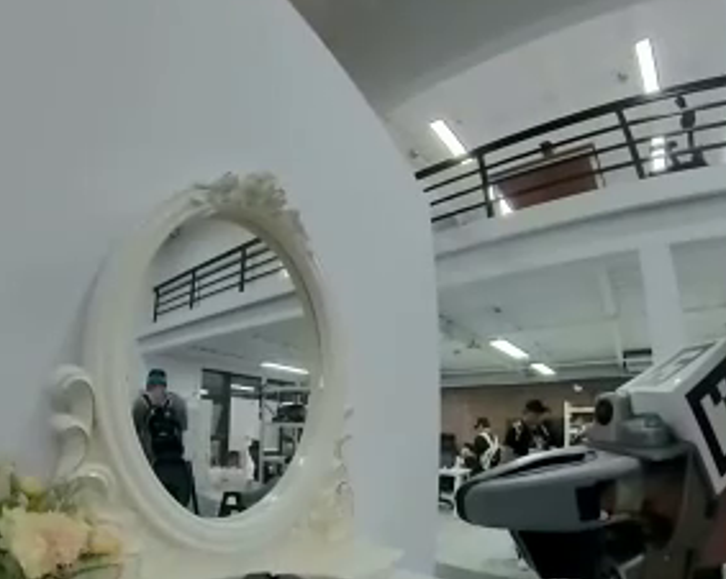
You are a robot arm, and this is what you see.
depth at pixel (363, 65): 4.59 m
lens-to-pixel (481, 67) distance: 4.46 m
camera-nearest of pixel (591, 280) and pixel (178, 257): pixel (178, 257)
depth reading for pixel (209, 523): 0.52 m
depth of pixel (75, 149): 0.54 m
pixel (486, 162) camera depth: 4.07 m
